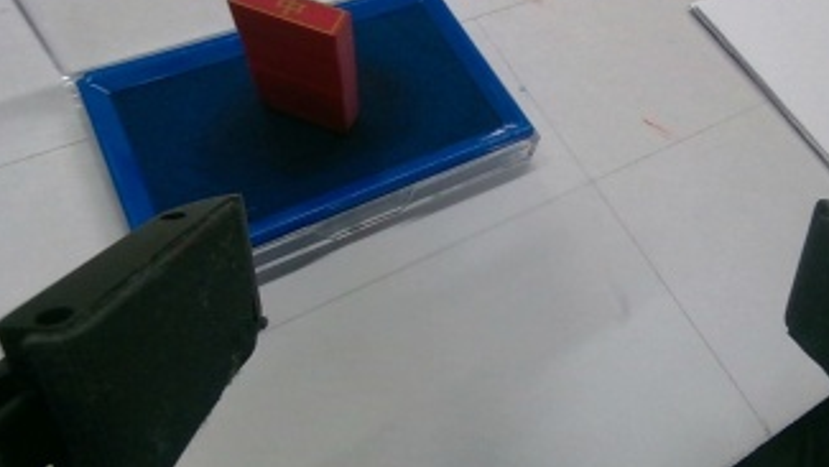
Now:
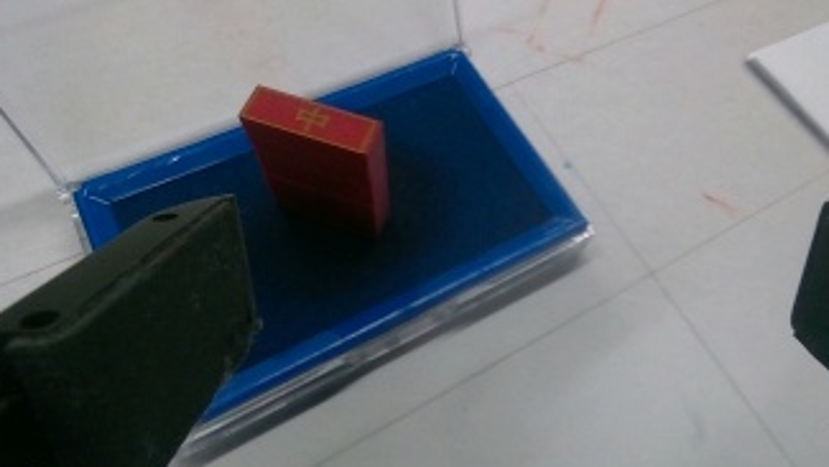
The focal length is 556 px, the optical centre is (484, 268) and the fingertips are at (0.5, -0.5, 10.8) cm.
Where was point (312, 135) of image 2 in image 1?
[289, 18]
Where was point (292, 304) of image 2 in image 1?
[268, 181]
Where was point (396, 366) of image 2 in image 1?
[358, 246]
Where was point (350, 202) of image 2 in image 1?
[322, 92]
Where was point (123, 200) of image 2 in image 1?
[124, 90]
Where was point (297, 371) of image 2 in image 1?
[267, 236]
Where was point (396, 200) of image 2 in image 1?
[365, 103]
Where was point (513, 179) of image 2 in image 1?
[470, 91]
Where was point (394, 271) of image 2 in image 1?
[359, 161]
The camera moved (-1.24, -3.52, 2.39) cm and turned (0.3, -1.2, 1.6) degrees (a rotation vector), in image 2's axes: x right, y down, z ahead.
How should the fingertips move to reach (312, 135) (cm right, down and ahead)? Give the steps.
Same point in image 1: (289, 18)
Lens distortion: small
Corrected for the turn = (289, 18) rotated by (-0.3, 1.2, -1.6) degrees = (296, 29)
Parallax in y = 29 - 135 = -106 px
Pixels from centre = 29 - 268 = -239 px
Depth = (focal length × move down - pixels from centre × move ahead) / parallax = (556 × (-3.52) - (-239) × 2.39) / (-106) = (-1957.12 - (-571.21)) / (-106) = -1385.91 / (-106) = 13.1 cm
Right of the camera = (x - centre x) × depth / focal length = (312 - 484) × 13.1 / 556 = -4.1 cm
Down from the camera = (y - centre y) × depth / focal length = (135 - 268) × 13.1 / 556 = -3.1 cm
From the fingertips = (right, down, depth) - fingertips = (-4.1, -3.1, 13.1) - (0.5, -0.5, 10.8) = (-4.6, -2.6, 2.3) cm
If I closed now, would that point be between the fingertips? no
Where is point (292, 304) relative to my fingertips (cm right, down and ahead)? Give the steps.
Same point in image 1: (268, 181)
Lens distortion: small
Corrected for the turn = (268, 181) rotated by (-0.3, 1.2, -1.6) degrees = (279, 191)
Parallax in y = 191 - 304 = -113 px
Pixels from centre = 191 - 268 = -77 px
Depth = (focal length × move down - pixels from centre × move ahead) / parallax = (556 × (-3.52) - (-77) × 2.39) / (-113) = (-1957.12 - (-184.03)) / (-113) = -1773.09 / (-113) = 15.7 cm
Right of the camera = (x - centre x) × depth / focal length = (292 - 484) × 15.7 / 556 = -5.4 cm
Down from the camera = (y - centre y) × depth / focal length = (304 - 268) × 15.7 / 556 = 1.0 cm
From the fingertips = (right, down, depth) - fingertips = (-5.4, 1.0, 15.7) - (0.5, -0.5, 10.8) = (-5.9, 1.5, 4.9) cm
If I closed now, would that point be between the fingertips? no
